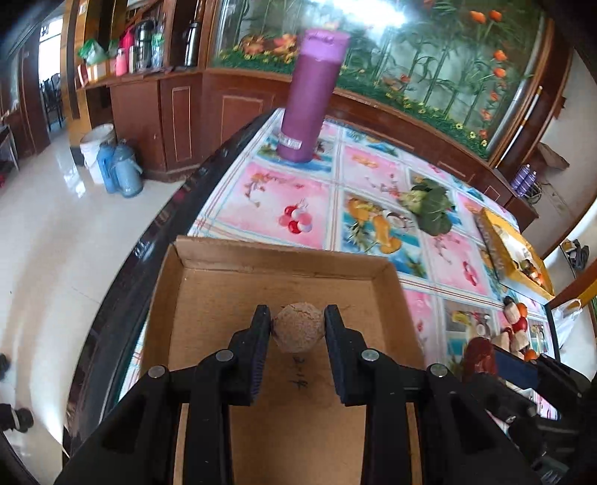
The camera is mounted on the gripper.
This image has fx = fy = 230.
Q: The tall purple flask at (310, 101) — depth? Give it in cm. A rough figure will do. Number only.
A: 27
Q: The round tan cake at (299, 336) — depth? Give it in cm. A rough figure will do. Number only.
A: 11
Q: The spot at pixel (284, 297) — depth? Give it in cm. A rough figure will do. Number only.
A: 20
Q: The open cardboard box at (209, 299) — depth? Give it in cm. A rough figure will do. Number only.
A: 18
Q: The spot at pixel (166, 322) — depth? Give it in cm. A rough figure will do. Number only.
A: 15
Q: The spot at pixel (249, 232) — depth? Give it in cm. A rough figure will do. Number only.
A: 24
